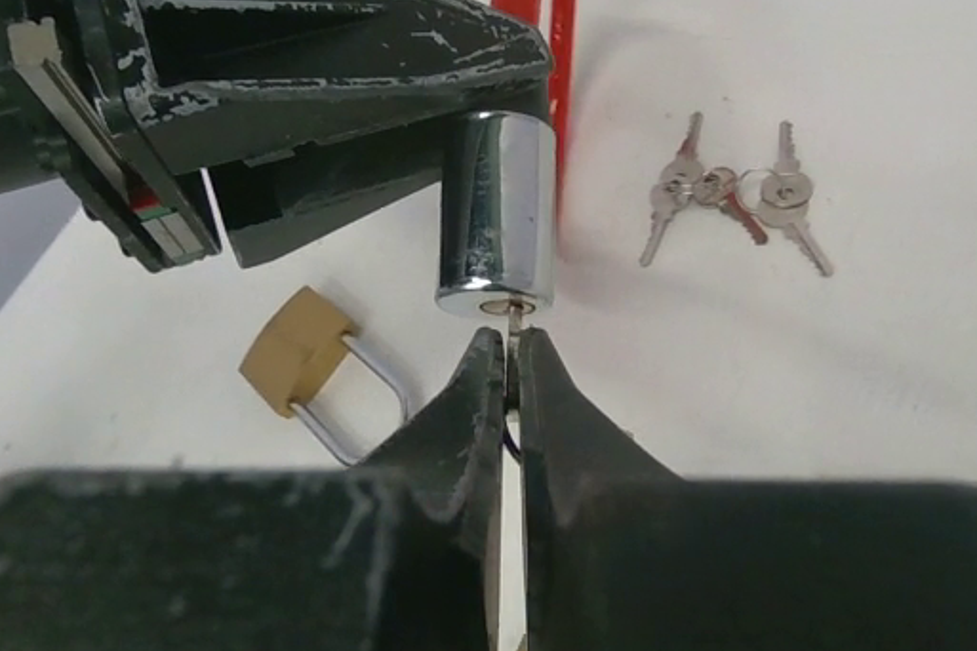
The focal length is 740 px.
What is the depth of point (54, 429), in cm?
46.0
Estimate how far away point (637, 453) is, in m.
0.087
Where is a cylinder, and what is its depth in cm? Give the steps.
Position in the image: (499, 177)
Endpoints: (494, 315), (501, 114)
Size in pixels = sqrt((501 - 494)^2 + (315 - 114)^2) = 201 px
Physical size: about 4.3 cm
Distance = focal length * physical size / size in pixels = 740 * 4.3 / 201 = 15.8 cm
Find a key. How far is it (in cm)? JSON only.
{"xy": [715, 191], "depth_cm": 31.4}
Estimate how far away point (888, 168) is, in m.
0.285
